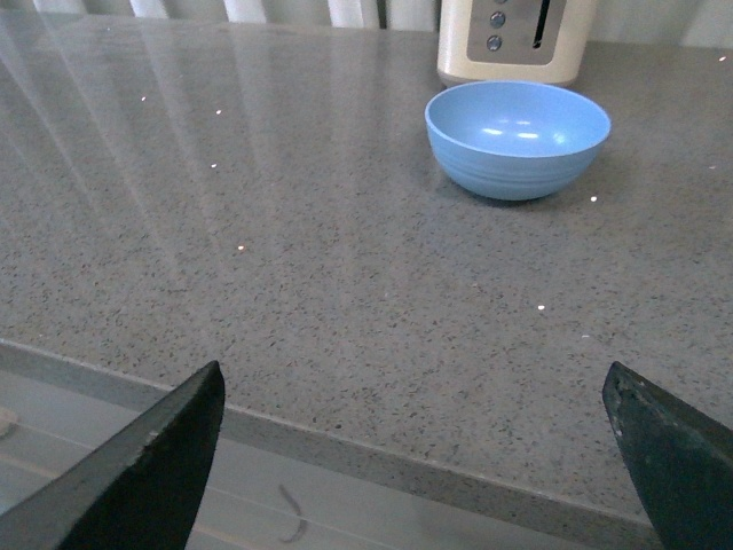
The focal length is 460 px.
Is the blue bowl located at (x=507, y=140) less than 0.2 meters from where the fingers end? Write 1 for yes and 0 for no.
0
